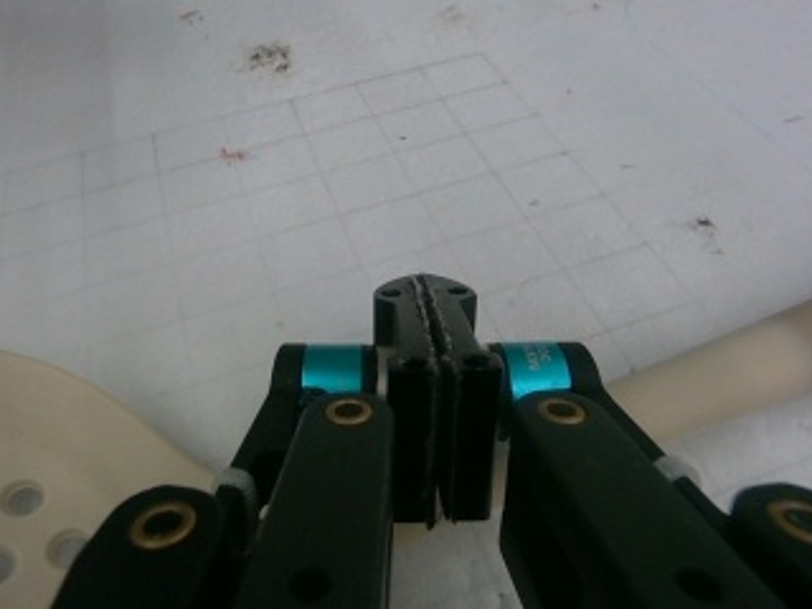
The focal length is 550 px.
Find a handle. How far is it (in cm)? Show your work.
Position in the image: (787, 343)
Edge pixels: (754, 325), (786, 400)
Apparent size = sqrt((786 - 754)^2 + (400 - 325)^2) = 82 px
Actual size ≈ 1.6 cm
Distance from the camera = focal length * actual size / apparent size = 550 * 1.6 / 82 = 10.7 cm
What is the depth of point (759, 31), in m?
0.19
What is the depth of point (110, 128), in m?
0.19
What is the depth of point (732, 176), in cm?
15.2
